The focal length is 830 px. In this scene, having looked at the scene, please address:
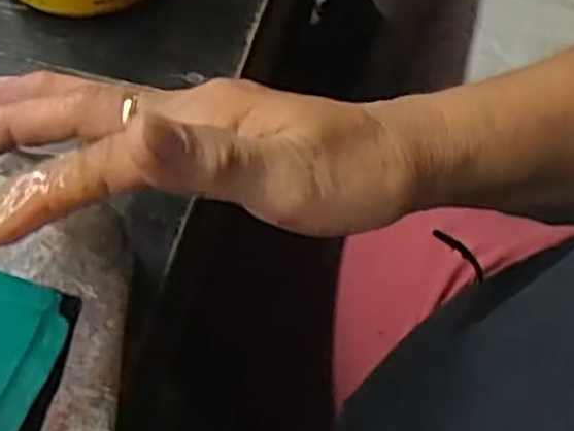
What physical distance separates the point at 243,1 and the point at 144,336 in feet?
0.879

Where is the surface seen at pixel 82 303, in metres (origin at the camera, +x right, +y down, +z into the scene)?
(-0.079, 0.034, 0.324)

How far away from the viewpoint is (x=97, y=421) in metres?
0.300

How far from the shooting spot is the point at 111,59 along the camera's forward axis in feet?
1.338

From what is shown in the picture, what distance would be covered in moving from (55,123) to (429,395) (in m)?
0.178

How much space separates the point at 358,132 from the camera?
267mm

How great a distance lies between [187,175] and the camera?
0.235 metres

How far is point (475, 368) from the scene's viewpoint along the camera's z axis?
0.964 feet

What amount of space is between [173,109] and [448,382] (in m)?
0.142

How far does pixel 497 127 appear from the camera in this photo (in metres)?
0.290

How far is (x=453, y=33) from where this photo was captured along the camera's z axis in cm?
73.3

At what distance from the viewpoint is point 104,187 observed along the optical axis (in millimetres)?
263

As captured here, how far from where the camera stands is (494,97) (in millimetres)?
301

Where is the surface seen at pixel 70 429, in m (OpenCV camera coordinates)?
(-0.077, 0.075, 0.298)

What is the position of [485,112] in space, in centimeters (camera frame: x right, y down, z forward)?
(7.1, -3.7, 29.2)
